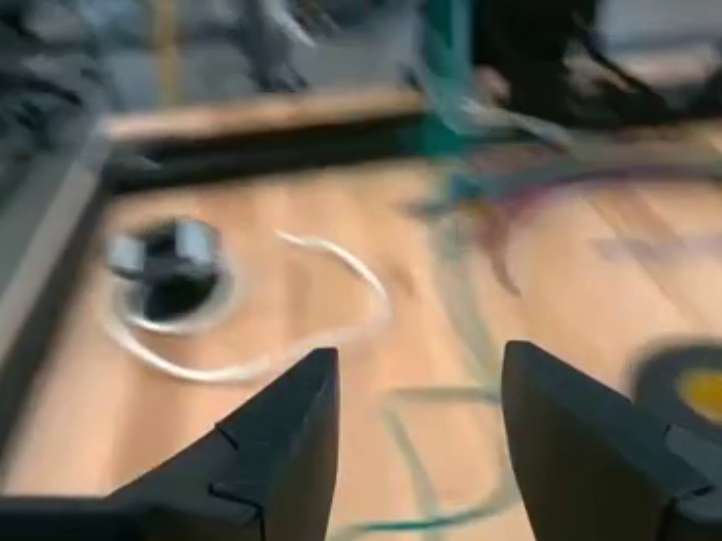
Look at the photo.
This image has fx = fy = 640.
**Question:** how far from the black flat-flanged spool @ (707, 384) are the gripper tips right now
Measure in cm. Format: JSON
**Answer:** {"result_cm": 23.2}

